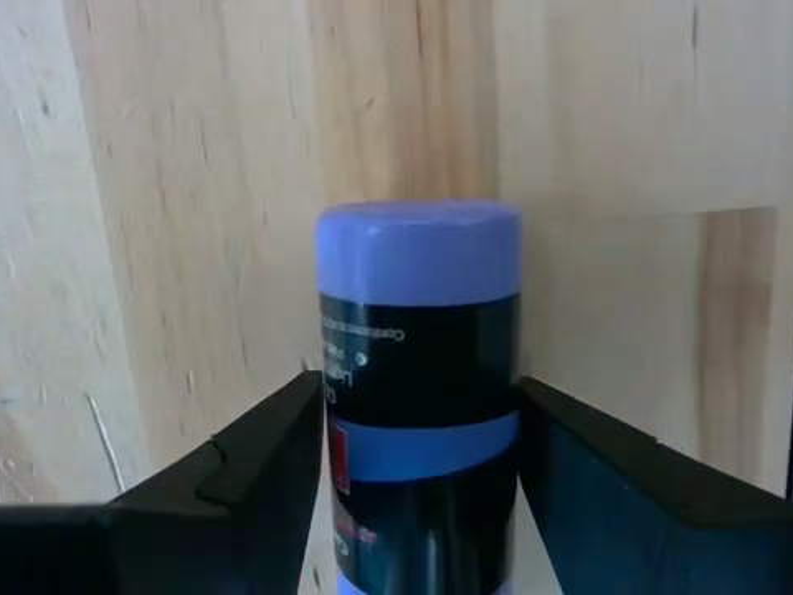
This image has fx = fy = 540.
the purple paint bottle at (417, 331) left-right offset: left: 3 millimetres
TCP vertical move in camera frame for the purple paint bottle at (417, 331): up
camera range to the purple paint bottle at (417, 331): 80 millimetres
